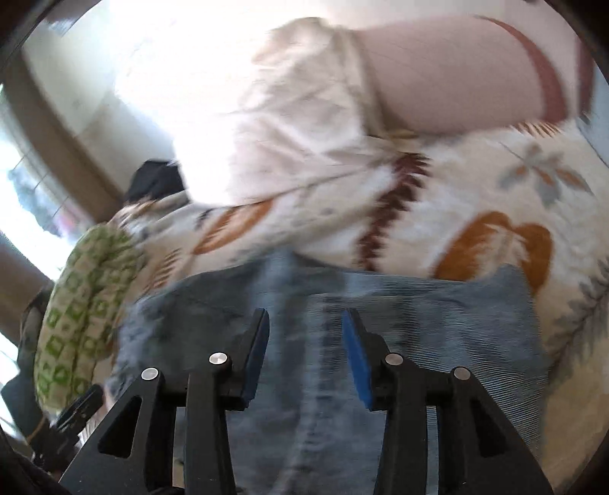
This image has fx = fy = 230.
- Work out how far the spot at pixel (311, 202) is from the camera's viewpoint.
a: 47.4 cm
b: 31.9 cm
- b: 31.9 cm
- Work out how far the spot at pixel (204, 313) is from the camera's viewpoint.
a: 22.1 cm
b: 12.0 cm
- a: 22.1 cm
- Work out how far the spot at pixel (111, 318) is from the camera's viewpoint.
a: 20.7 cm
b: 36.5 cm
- b: 36.5 cm
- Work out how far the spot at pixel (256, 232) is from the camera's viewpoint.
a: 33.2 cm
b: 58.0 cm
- a: 33.2 cm
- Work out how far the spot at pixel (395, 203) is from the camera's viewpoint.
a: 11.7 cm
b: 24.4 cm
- b: 24.4 cm
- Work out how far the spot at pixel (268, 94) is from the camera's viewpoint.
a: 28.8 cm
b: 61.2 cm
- a: 28.8 cm
